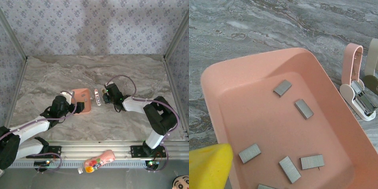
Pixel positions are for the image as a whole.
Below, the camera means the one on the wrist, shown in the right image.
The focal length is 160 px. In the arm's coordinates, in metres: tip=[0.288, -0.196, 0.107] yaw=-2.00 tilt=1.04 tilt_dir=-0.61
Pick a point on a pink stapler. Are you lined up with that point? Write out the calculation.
Pink stapler: at (357, 91)
Spot straight below the gripper: (285, 169)
Gap right in the image ≈ 0.097 m
Gap up in the image ≈ 0.106 m
Image right, in the arm's axes = (cos(yaw), sin(yaw)) = (cos(-2.00), sin(-2.00)) = (-0.416, -0.909)
Image up, in the arm's axes = (-sin(yaw), cos(yaw)) = (0.909, -0.416)
Move = gap right · image right + gap up · image up = 0.097 · (-0.416, -0.909) + 0.106 · (0.909, -0.416) = (0.056, -0.132) m
Target = tip + move = (0.288, -0.196) + (0.056, -0.132) = (0.344, -0.328) m
Length of the move = √(0.056² + (-0.132)²) = 0.143 m
Lined up (within 0.02 m)? 0.143 ≥ 0.02, so no
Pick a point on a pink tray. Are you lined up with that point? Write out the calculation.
Pink tray: at (256, 70)
Spot straight below the gripper: (285, 169)
Gap right in the image ≈ -0.046 m
Gap up in the image ≈ 0.109 m
Image right, in the arm's axes = (cos(yaw), sin(yaw)) = (cos(-2.00), sin(-2.00)) = (-0.416, -0.909)
Image up, in the arm's axes = (-sin(yaw), cos(yaw)) = (0.909, -0.416)
Move = gap right · image right + gap up · image up = -0.046 · (-0.416, -0.909) + 0.109 · (0.909, -0.416) = (0.118, -0.004) m
Target = tip + move = (0.288, -0.196) + (0.118, -0.004) = (0.406, -0.200) m
Length of the move = √(0.118² + (-0.004)²) = 0.118 m
Lined up (within 0.02 m)? 0.118 ≥ 0.02, so no
